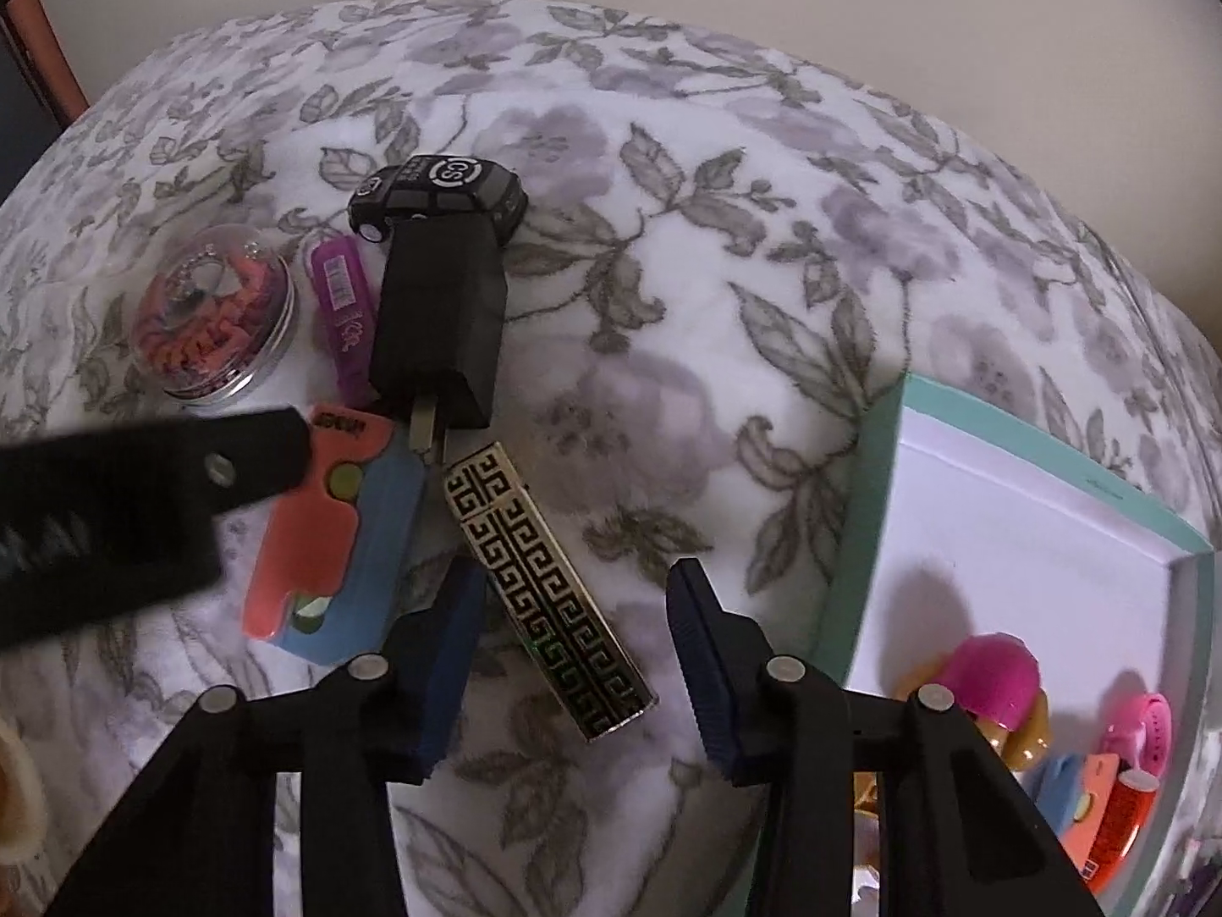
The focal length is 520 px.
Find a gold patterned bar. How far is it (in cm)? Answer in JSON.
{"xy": [592, 674], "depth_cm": 11.5}
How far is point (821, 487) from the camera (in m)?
0.146
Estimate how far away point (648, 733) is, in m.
0.121
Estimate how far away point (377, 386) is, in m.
0.128
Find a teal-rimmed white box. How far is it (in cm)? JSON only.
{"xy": [977, 525], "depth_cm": 13.4}
